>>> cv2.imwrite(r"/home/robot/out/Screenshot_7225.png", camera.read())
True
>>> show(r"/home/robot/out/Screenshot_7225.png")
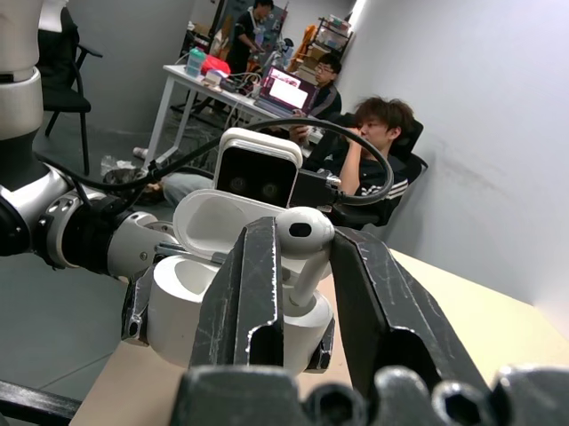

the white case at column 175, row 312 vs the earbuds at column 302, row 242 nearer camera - the earbuds
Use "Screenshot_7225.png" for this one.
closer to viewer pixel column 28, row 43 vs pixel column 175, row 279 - pixel column 175, row 279
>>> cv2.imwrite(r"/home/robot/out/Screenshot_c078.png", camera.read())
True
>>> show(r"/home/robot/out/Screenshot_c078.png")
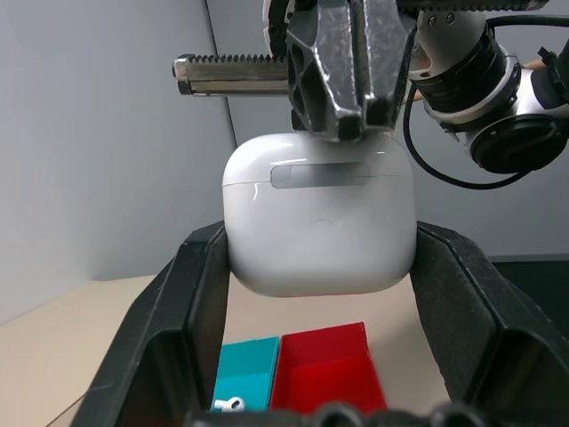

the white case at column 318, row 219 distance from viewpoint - 0.086 metres
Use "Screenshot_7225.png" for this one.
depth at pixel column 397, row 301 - 0.064 metres
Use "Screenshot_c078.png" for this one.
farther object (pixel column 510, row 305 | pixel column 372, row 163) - pixel column 372, row 163
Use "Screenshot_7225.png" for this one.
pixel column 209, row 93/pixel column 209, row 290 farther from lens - pixel column 209, row 93
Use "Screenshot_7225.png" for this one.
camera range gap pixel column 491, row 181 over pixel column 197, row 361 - 1.054 metres
